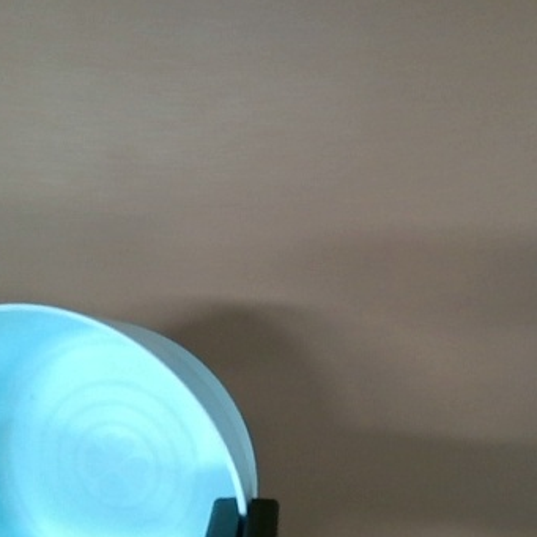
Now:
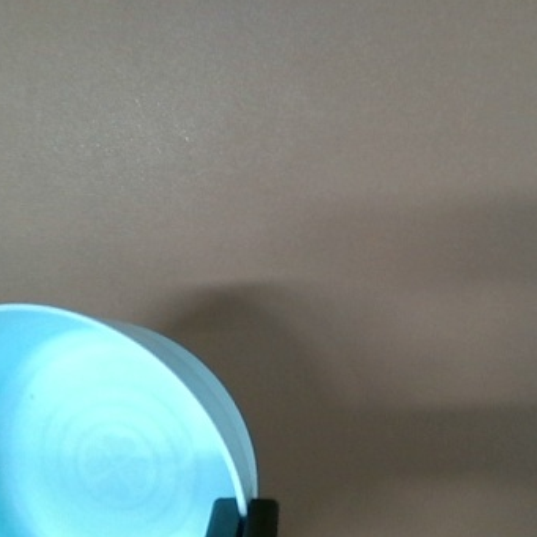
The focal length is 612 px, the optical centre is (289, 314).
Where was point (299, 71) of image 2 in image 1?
[168, 136]
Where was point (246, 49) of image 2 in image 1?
[120, 108]
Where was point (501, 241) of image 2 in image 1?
[343, 322]
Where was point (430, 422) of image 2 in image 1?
[266, 485]
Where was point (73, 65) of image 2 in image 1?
out of view
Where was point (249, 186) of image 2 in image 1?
[113, 238]
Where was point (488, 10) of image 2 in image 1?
[348, 102]
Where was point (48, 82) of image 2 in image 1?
out of view
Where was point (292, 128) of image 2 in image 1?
[157, 188]
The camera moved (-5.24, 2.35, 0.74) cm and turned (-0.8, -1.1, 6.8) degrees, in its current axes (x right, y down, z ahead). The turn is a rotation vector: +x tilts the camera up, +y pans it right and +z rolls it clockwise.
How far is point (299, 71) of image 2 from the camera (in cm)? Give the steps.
In image 1: (168, 136)
Lens distortion: small
Without the rotation = (168, 136) rotated by (0.8, 1.1, -6.8) degrees = (159, 142)
Disparity in x = 159 - 299 = -140 px
Pixels from centre = 159 - 289 = -130 px
Depth = (focal length × move right - pixels from centre × move ahead) / disparity = (612 × (-5.24) - (-130) × 0.74) / (-140) = (-3206.88 - (-96.2)) / (-140) = -3110.68 / (-140) = 22.2 cm
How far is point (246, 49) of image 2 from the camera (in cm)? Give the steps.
In image 1: (120, 108)
Lens distortion: small
Without the rotation = (120, 108) rotated by (0.8, 1.1, -6.8) degrees = (108, 120)
Disparity in x = 108 - 246 = -138 px
Pixels from centre = 108 - 289 = -181 px
Depth = (focal length × move right - pixels from centre × move ahead) / disparity = (612 × (-5.24) - (-181) × 0.74) / (-138) = (-3206.88 - (-133.94)) / (-138) = -3072.94 / (-138) = 22.3 cm
